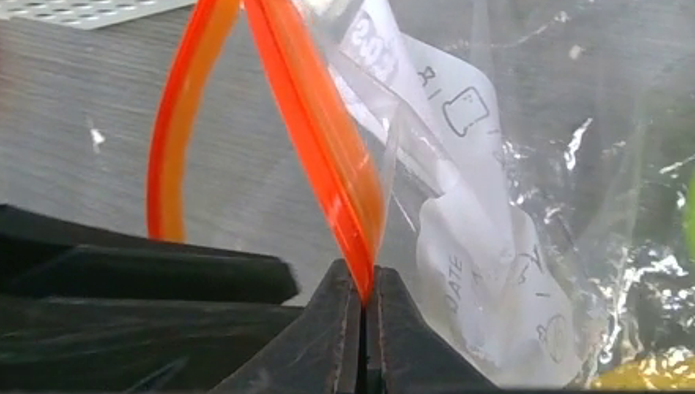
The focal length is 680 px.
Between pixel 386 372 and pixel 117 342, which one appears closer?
pixel 386 372

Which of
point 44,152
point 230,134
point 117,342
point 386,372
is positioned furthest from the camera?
point 44,152

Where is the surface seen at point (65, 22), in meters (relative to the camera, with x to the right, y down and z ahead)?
(-0.156, -0.097, 0.386)

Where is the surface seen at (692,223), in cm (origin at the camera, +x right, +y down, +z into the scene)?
(11.0, 0.8, 21.1)

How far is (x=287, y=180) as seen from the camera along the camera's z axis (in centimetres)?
33.5

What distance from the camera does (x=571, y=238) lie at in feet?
0.848

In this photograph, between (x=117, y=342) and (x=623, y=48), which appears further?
(x=623, y=48)

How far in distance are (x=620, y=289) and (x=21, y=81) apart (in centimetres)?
38.6

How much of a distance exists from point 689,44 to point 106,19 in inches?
11.70

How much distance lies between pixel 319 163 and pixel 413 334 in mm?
39

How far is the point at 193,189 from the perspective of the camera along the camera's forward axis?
1.204 ft

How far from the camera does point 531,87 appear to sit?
27.0 cm

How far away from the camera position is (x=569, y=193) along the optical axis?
260 millimetres

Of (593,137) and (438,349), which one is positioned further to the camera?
(593,137)

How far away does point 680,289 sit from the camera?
23.1cm

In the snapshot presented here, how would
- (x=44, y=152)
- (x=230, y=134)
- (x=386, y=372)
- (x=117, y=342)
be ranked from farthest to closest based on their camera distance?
(x=44, y=152)
(x=230, y=134)
(x=117, y=342)
(x=386, y=372)

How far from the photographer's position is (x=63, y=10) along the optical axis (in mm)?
362

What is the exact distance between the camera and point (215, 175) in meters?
0.359

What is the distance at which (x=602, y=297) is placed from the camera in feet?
0.816

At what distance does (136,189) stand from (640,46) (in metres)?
0.273

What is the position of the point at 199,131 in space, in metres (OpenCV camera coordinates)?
(-0.078, -0.035, 0.365)

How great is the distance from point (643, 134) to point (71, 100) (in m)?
0.328

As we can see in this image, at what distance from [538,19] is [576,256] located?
9.5 cm
